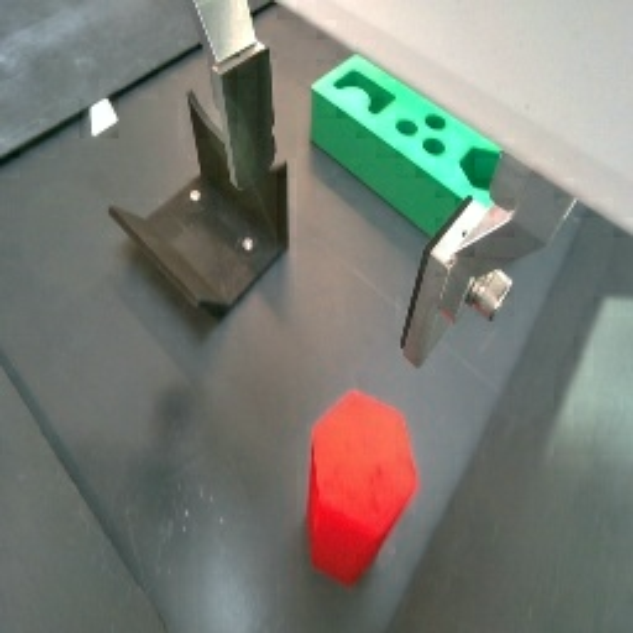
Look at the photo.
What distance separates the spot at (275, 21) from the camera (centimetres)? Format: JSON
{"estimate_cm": 58.0}
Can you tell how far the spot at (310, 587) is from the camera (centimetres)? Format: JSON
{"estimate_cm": 24.3}
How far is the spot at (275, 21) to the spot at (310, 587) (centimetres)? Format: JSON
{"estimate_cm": 57.6}
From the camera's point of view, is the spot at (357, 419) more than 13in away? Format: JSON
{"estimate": false}
